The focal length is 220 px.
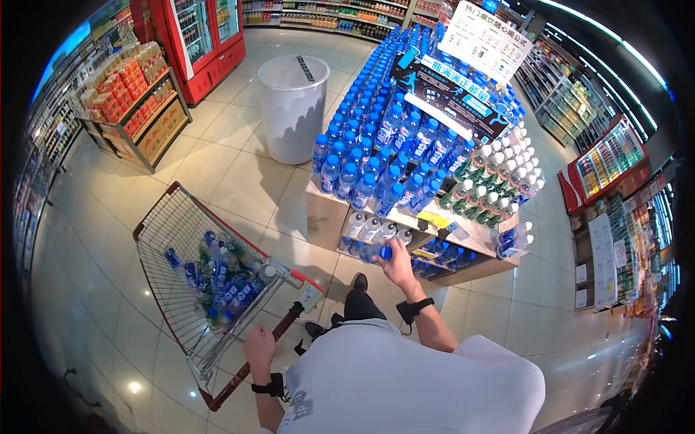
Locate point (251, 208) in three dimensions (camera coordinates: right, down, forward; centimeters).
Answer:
(-75.0, -5.2, 155.3)

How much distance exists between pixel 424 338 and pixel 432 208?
0.626 meters

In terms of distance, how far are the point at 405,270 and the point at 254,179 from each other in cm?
150.1

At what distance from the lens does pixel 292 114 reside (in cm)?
127.0

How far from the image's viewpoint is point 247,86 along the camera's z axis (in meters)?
2.061

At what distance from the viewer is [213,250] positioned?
921 mm

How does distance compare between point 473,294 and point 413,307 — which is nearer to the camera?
point 413,307

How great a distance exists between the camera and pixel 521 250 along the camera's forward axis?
809mm

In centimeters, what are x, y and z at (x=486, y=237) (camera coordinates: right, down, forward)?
(66.8, 11.1, 95.7)

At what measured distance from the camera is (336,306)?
1396 mm

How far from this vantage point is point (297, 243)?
1.538 meters

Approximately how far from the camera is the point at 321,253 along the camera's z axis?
160.2 centimetres

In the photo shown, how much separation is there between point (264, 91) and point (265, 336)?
127.9 cm

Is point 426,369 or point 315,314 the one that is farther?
point 315,314

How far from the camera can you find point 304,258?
154.4cm

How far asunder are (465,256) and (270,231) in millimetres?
1281

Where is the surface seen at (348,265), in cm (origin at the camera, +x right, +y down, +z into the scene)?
(-2.2, 35.9, 157.4)

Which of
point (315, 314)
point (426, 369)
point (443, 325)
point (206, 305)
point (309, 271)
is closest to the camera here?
point (426, 369)

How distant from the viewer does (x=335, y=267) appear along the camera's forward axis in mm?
1561

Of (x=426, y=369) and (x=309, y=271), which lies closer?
(x=426, y=369)

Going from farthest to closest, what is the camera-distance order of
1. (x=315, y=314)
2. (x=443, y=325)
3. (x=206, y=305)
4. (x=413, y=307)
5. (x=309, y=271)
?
(x=309, y=271)
(x=315, y=314)
(x=206, y=305)
(x=413, y=307)
(x=443, y=325)

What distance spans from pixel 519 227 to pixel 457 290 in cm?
92.9

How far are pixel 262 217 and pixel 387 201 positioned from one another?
1.087 m
